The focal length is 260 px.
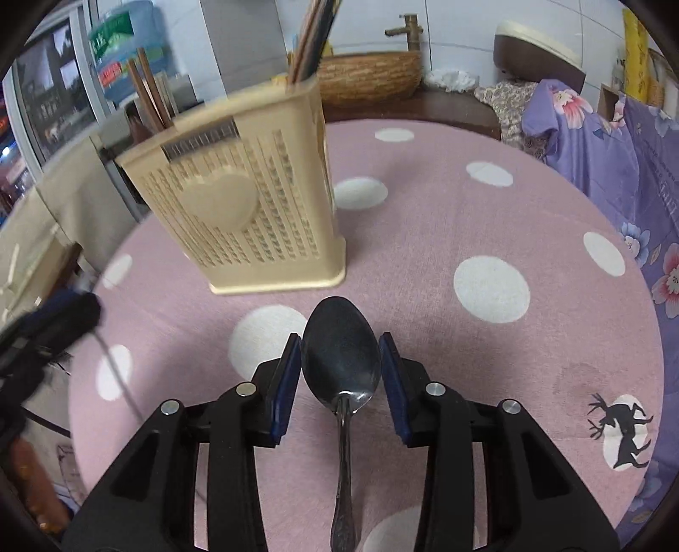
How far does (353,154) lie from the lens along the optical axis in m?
0.377

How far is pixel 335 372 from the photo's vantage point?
0.106 metres

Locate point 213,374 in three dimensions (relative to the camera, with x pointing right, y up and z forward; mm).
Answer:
(-101, -80, 179)

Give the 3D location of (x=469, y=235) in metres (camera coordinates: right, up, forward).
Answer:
(0.125, 0.037, 0.231)

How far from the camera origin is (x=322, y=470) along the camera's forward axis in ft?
0.417

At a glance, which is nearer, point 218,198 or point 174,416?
point 174,416

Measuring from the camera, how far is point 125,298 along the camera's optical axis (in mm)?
256

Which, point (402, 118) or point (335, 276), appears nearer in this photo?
point (335, 276)

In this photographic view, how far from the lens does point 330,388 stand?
0.106m

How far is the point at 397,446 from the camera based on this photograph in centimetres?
13.1

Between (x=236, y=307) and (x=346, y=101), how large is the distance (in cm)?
59.0

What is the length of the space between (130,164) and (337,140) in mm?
372

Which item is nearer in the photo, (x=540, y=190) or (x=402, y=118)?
(x=540, y=190)

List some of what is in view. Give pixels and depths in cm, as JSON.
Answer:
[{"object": "cream perforated utensil holder", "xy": [238, 212], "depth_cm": 15.7}, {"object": "metal spoon", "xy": [342, 361], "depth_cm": 10.8}]

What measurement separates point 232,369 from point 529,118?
62.8 centimetres

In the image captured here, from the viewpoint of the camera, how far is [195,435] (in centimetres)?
6.1

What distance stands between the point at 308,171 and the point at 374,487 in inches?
7.43

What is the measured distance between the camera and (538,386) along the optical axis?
0.429 ft
